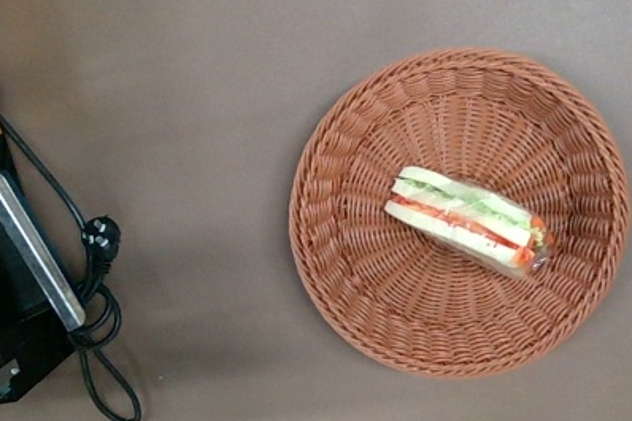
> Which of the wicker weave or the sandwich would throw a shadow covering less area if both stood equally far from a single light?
the sandwich
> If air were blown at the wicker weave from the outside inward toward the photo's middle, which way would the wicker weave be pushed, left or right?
left
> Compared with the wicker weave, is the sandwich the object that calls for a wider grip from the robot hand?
no
